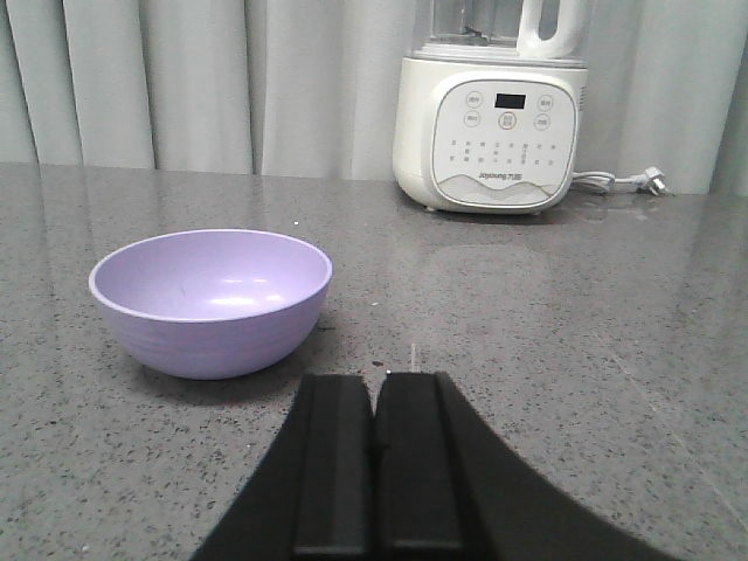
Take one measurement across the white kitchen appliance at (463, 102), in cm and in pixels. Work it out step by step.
Actual size ~ 19.6 cm
Opposite edges: (399, 99), (581, 109)
Size in pixels = sqrt((581 - 399)**2 + (109 - 99)**2) = 182 px
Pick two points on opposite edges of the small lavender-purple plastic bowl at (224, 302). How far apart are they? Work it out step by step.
Actual size ~ 11.3 cm
Opposite edges: (101, 309), (324, 298)
Size in pixels = sqrt((324 - 101)**2 + (309 - 298)**2) = 223 px
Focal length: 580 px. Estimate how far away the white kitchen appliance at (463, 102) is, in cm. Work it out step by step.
Depth = focal length * actual size / size in pixels = 580 * 19.6 / 182 = 62.5 cm
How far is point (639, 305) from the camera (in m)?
0.46
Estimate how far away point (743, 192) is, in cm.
84.1
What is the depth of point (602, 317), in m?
0.44
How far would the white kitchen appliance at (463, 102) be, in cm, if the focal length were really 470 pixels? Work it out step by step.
Depth = focal length * actual size / size in pixels = 470 * 19.6 / 182 = 50.6 cm
